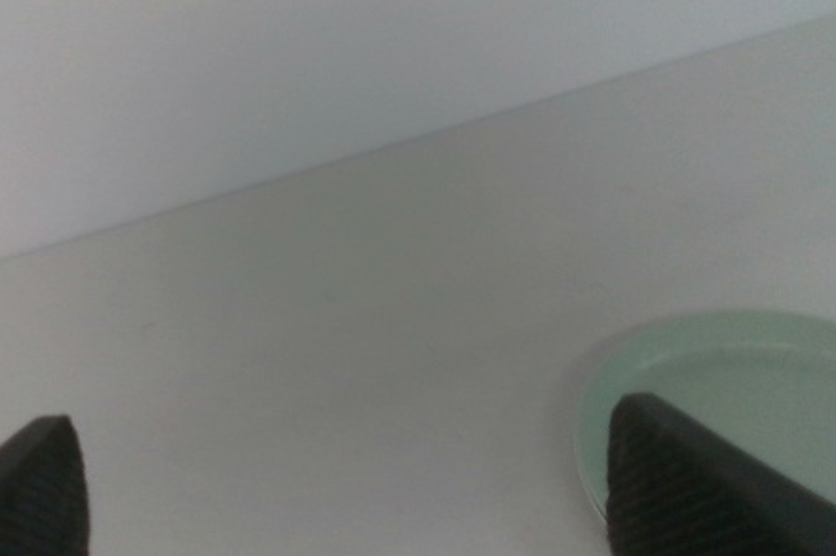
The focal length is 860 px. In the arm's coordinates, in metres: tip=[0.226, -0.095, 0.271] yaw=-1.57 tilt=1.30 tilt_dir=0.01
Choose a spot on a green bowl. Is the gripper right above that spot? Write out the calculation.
Green bowl: pixel (800, 380)
Where the gripper would land: below the image
Gap right in the image ≈ 0.231 m
Gap up in the image ≈ 0.239 m
Image right, in the arm's axes = (cos(yaw), sin(yaw)) = (cos(-1.57), sin(-1.57)) = (0.001, -1.000)
Image up, in the arm's axes = (-sin(yaw), cos(yaw)) = (1.000, 0.001)
Move = gap right × image right + gap up × image up = 0.231 × (0.001, -1.000) + 0.239 × (1.000, 0.001) = (0.239, -0.231) m
Goal = tip + move = (0.226, -0.095) + (0.239, -0.231) = (0.465, -0.326) m
Length of the move = √(0.239² + (-0.231)²) = 0.332 m
Lined up (within 0.02 m)? 0.332 ≥ 0.02, so no
